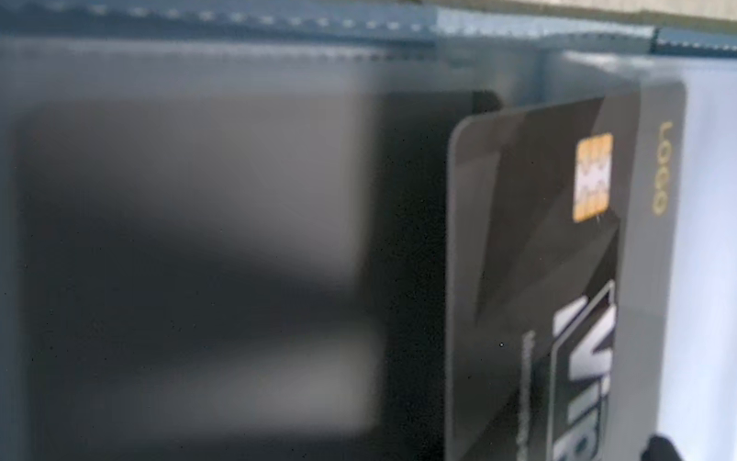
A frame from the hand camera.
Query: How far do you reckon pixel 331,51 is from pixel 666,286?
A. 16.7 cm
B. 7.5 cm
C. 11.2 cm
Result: B
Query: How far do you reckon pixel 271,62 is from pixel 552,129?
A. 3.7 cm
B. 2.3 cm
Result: A
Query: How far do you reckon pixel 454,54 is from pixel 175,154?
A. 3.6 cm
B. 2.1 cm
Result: A
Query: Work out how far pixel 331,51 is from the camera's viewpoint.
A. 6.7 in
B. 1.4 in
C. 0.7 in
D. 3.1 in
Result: D
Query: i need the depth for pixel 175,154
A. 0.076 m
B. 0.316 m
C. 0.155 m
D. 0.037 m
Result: A
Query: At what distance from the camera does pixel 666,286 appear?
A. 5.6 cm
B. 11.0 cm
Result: B
